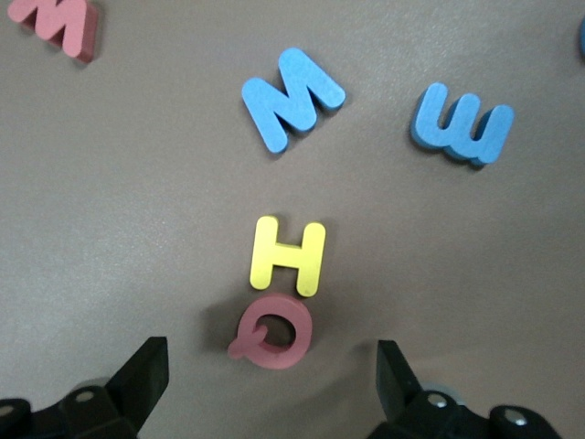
What's the actual width across the pink letter at (x=249, y=345)? I need it in cm.
3.2 centimetres
